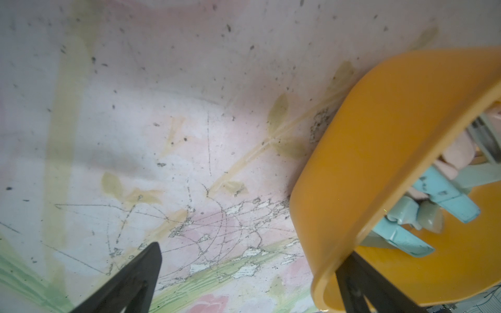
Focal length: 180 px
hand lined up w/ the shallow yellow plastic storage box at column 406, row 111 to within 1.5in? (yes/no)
No.
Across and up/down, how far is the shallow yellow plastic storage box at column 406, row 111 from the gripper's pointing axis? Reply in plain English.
The alignment correction needed for the shallow yellow plastic storage box at column 406, row 111 in the tool frame is 64mm to the right and 70mm up.
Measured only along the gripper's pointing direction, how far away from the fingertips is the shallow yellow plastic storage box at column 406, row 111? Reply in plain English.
The remaining forward travel before the fingers are even with the shallow yellow plastic storage box at column 406, row 111 is 8mm.
